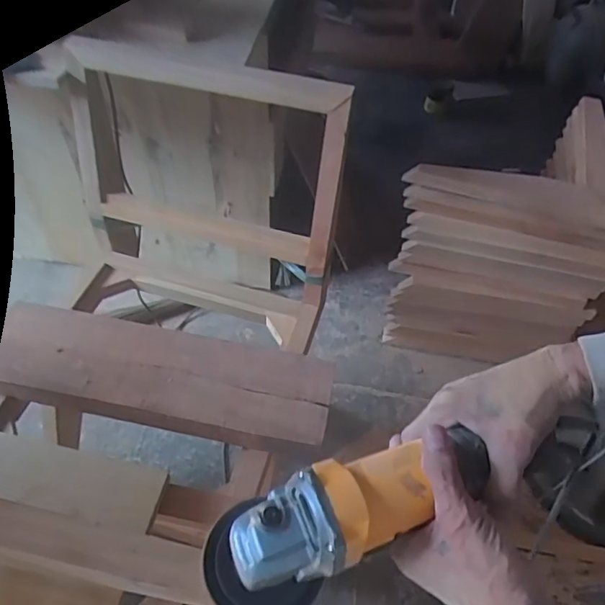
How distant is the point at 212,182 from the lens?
1318 millimetres

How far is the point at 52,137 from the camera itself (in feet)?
4.072

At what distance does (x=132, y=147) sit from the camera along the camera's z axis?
1.231m

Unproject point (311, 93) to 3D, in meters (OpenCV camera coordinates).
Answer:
(0.013, -0.304, 0.771)

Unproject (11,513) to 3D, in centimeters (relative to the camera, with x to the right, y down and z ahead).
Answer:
(-22.4, 16.2, 40.9)

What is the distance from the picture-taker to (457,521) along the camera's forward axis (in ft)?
1.166

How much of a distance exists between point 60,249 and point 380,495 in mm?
1383

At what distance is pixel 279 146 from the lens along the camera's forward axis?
123.2 cm

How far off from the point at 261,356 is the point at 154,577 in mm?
495

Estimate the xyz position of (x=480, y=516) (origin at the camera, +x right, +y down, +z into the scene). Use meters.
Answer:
(0.120, 0.144, 0.357)

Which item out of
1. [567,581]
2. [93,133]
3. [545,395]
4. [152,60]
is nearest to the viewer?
[545,395]

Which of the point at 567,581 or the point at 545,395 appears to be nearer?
the point at 545,395

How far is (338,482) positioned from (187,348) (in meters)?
0.549

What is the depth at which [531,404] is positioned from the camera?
0.390 m

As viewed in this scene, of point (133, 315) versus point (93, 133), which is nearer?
point (93, 133)

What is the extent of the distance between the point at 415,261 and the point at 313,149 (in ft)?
1.190

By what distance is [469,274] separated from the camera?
1.265m

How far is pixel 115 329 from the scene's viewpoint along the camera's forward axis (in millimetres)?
883

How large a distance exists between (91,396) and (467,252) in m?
0.874

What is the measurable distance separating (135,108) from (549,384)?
1.039m

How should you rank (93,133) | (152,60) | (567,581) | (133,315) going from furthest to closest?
1. (133,315)
2. (567,581)
3. (93,133)
4. (152,60)

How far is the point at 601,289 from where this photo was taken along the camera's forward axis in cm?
123.0
